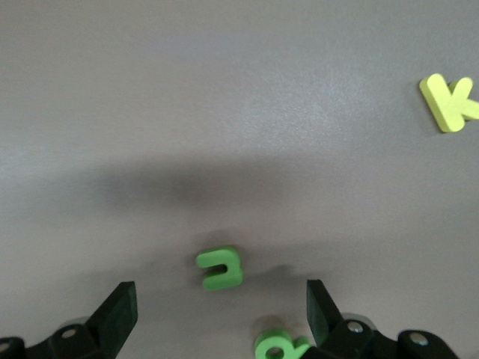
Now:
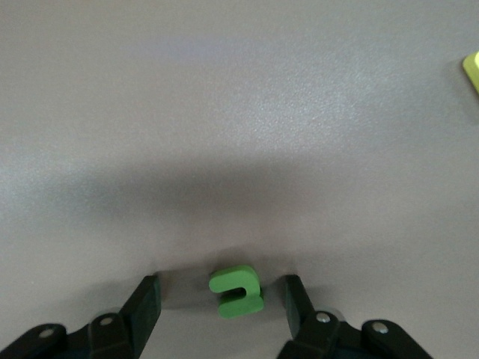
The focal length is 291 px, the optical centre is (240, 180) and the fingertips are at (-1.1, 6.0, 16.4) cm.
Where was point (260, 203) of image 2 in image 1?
[244, 193]
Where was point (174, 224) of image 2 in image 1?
[167, 209]
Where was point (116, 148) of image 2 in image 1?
[121, 140]
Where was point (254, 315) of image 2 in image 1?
[233, 288]
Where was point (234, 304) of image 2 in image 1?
[217, 278]
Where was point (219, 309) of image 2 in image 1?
[204, 282]
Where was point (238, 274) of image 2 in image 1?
[222, 253]
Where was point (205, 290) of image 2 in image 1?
[192, 265]
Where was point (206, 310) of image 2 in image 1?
[193, 282]
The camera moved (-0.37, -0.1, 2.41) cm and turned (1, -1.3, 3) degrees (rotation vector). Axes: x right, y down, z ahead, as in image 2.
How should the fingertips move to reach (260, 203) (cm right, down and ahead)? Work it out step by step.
Same point in image 1: (244, 193)
Lens distortion: small
Corrected for the turn = (244, 193) rotated by (-1, 1.3, -3) degrees = (251, 198)
Disparity in x = 251 − 260 = -9 px, too small to triangulate
Estimated depth ≈ 14.5 cm
Right of the camera = (x − centre x) × depth ÷ focal length = (260 − 240) × 14.5 ÷ 291 = 1.0 cm
Down from the camera = (y − centre y) × depth ÷ focal length = (203 − 180) × 14.5 ÷ 291 = 1.1 cm
From the fingertips = (right, down, depth) − fingertips = (1.0, 1.1, 14.5) − (-1.1, 6.0, 16.4) = (2.1, -4.9, -1.9) cm
Between the fingers? no
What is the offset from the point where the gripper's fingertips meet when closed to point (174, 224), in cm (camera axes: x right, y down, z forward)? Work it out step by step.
Same point in image 1: (167, 209)
Lens distortion: small
Corrected for the turn = (167, 209) rotated by (-1, 1.3, -3) degrees = (176, 218)
Disparity in y = 218 − 224 = -6 px, too small to triangulate
Estimated depth ≈ 14.8 cm
Right of the camera = (x − centre x) × depth ÷ focal length = (174 − 240) × 14.8 ÷ 291 = -3.4 cm
Down from the camera = (y − centre y) × depth ÷ focal length = (224 − 180) × 14.8 ÷ 291 = 2.2 cm
From the fingertips = (right, down, depth) − fingertips = (-3.4, 2.2, 14.8) − (-1.1, 6.0, 16.4) = (-2.3, -3.8, -1.6) cm
Between the fingers? no
